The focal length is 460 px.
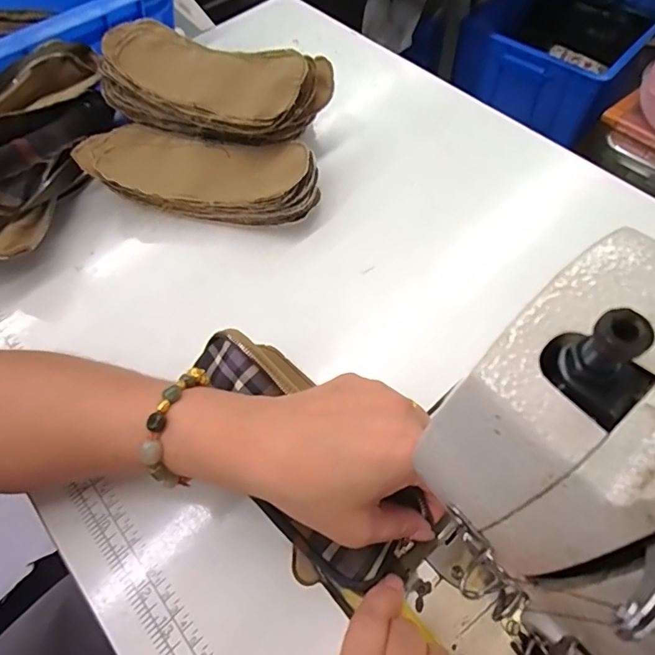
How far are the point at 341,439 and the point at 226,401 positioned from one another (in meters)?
0.070

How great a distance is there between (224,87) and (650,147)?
0.856 m

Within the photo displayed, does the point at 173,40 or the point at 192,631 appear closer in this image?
the point at 192,631

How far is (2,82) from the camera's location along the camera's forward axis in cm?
41.0

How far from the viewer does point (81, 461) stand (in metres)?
0.259

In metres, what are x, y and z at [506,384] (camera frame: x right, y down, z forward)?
(0.041, 0.013, 0.105)

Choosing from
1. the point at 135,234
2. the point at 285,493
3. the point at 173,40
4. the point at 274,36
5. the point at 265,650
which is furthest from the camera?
the point at 274,36

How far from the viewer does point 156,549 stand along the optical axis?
28.8 cm

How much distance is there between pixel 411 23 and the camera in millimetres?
1158

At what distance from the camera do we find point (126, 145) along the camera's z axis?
43.0 cm

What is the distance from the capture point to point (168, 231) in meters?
0.415

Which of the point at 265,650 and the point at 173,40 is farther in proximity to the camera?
the point at 173,40

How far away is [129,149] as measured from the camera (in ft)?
1.411

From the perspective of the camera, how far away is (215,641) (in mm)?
265

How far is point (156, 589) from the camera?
278 mm

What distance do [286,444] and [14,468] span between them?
0.529 ft

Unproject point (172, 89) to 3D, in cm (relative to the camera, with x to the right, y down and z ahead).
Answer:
(-14.4, -22.1, 42.7)

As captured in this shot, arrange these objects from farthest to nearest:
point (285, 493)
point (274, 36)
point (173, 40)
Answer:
1. point (274, 36)
2. point (173, 40)
3. point (285, 493)

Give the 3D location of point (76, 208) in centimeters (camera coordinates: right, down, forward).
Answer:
(-23.4, -11.1, 43.0)

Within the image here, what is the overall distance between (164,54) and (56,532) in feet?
1.399

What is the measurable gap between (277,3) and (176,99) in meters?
0.270

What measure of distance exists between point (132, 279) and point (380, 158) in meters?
0.265

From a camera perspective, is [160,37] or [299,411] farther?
[160,37]
